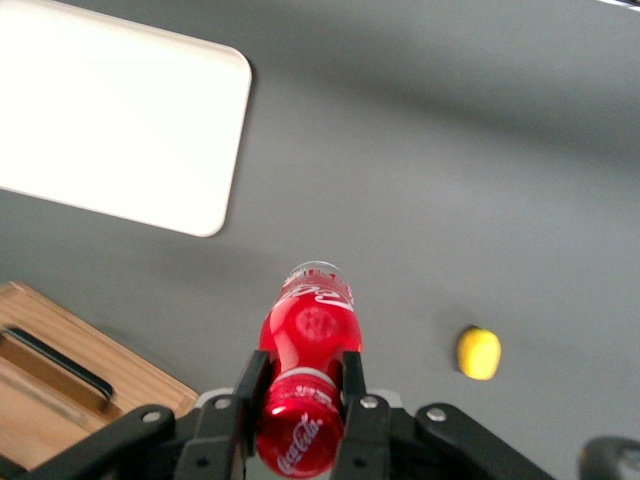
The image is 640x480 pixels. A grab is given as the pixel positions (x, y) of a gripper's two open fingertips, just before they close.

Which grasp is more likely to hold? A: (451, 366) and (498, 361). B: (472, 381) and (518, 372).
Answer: A

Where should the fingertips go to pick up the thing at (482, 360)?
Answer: [[450, 360], [503, 342]]

